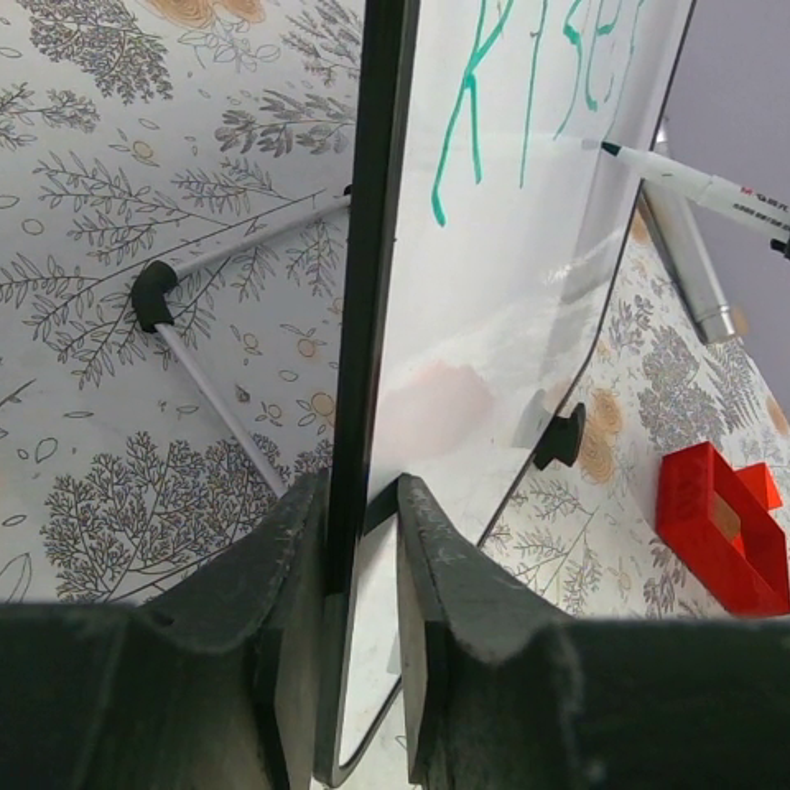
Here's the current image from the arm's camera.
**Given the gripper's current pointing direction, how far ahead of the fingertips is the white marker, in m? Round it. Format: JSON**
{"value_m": 0.11}

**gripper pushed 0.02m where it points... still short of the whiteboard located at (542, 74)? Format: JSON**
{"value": true}

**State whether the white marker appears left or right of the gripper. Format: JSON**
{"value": "right"}

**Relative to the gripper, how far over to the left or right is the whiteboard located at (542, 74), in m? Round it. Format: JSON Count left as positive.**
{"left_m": -0.04}

